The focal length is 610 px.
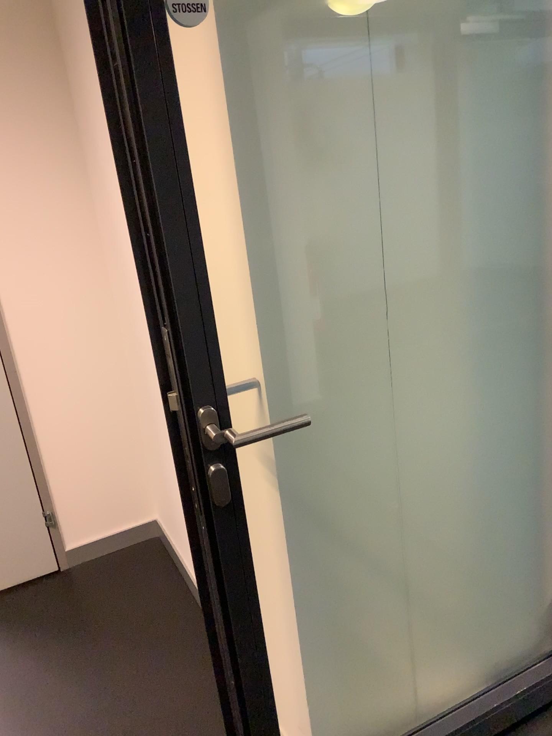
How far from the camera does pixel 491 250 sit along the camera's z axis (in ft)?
4.21

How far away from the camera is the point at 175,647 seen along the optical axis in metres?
1.97

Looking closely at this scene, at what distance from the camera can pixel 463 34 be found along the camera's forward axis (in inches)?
44.6

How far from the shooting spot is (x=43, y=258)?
2.21 m

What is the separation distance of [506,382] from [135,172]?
0.95 m

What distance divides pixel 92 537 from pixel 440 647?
5.18 feet

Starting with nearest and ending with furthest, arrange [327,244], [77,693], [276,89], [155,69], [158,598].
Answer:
[155,69], [276,89], [327,244], [77,693], [158,598]

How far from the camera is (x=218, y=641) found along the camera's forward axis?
1102 millimetres

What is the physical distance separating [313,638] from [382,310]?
714mm

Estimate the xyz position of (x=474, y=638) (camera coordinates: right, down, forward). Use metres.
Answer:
(0.50, 0.70, 1.54)

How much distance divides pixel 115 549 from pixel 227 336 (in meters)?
1.71

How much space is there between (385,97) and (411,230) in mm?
245

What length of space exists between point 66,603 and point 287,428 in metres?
1.77

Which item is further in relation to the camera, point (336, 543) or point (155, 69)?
point (336, 543)

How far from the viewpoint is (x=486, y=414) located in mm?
1384

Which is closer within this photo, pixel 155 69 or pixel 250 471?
pixel 155 69

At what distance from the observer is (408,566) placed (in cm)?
138

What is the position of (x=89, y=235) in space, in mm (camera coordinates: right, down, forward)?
(-679, -454, 2236)

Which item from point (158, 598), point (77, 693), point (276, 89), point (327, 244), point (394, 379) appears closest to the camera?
point (276, 89)

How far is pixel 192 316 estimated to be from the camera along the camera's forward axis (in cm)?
91

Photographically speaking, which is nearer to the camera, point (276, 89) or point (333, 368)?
point (276, 89)

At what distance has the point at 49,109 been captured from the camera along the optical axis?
6.93 feet

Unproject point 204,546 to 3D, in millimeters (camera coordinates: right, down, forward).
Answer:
(-119, 315, 1035)
